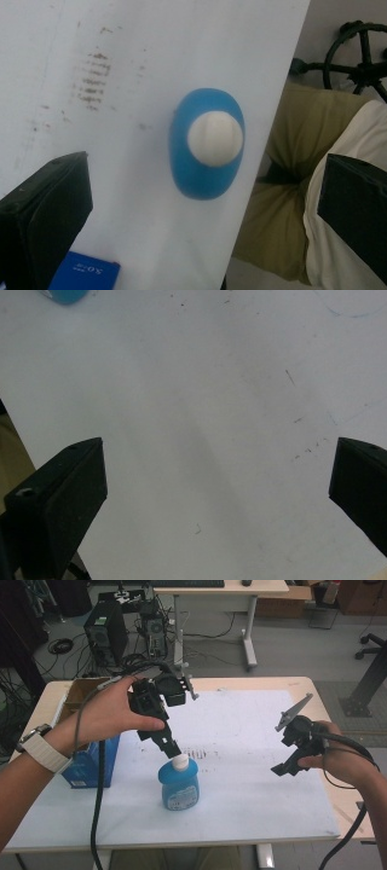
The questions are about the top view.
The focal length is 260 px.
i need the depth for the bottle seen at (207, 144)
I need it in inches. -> 5.9 in
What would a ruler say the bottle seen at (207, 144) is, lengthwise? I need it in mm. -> 80 mm
